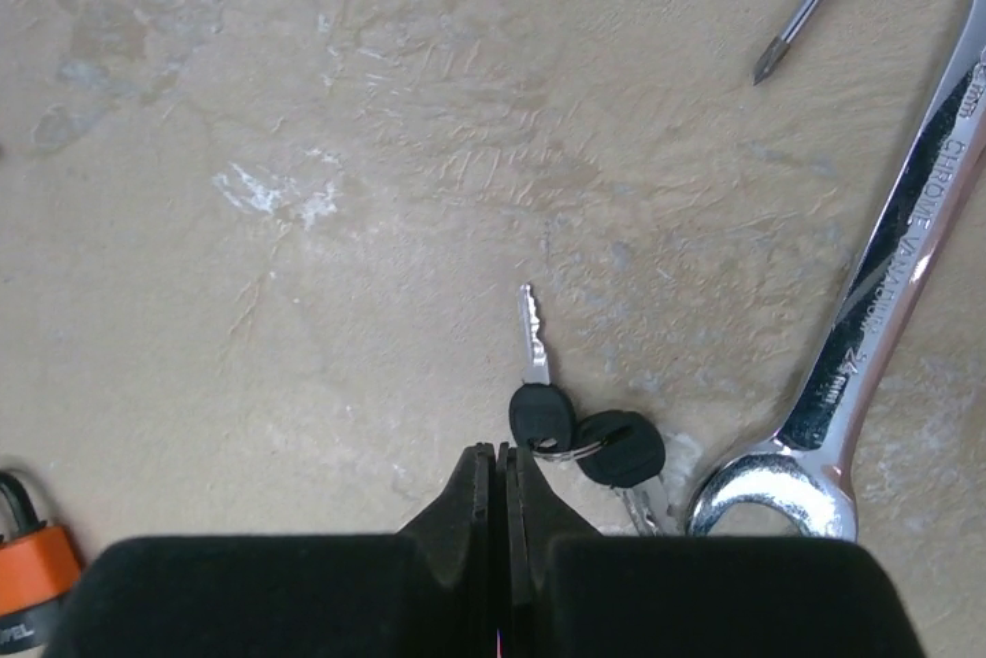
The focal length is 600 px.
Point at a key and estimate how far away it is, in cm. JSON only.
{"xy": [542, 421], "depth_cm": 18.6}
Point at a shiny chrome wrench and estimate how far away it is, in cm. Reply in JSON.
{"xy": [785, 473], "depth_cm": 17.5}
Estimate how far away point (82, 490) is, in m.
0.242
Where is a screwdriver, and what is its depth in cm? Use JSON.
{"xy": [777, 48], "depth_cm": 15.2}
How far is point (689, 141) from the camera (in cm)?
16.7
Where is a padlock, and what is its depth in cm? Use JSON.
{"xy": [23, 569], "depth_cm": 23.1}
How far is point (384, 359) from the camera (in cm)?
20.1
